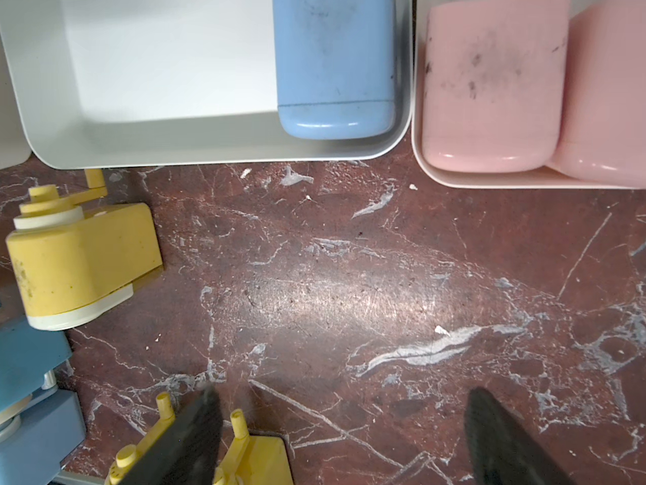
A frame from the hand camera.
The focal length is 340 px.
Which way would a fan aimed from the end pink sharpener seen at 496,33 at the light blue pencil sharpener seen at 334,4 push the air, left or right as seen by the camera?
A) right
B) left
B) left
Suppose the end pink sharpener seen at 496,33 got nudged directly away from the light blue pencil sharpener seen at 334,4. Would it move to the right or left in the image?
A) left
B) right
B) right
